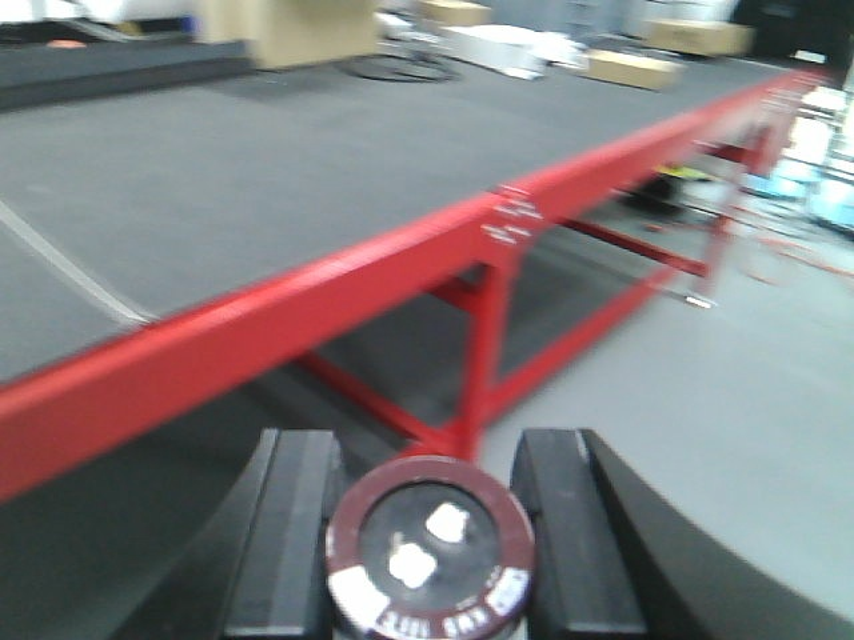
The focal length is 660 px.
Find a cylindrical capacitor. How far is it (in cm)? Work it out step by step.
Position in the image: (430, 547)
Endpoints: (326, 547), (534, 547)
Apparent size = 534 − 326 = 208 px
Physical size ≈ 2.9 cm
Depth = focal length × physical size ÷ apparent size = 660 × 2.9 ÷ 208 = 9.2 cm
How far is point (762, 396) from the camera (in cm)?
246.2
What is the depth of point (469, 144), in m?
1.116
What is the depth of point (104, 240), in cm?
75.8
